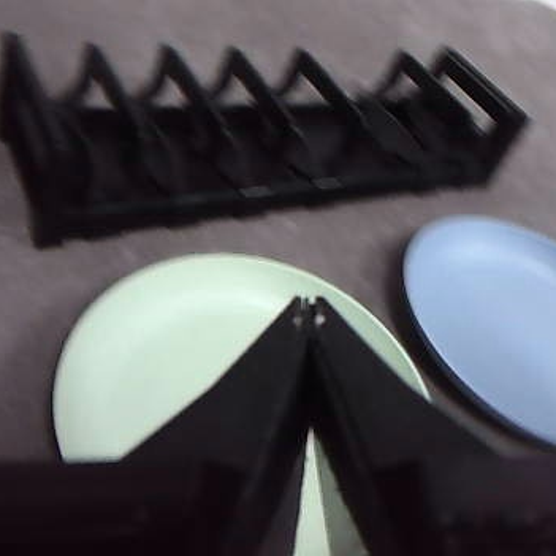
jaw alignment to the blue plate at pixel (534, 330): 6in to the right; 8in down
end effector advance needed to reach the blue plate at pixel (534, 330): 13in
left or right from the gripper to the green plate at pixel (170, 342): Left
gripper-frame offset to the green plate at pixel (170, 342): 3in to the left; 6in down; 9in forward
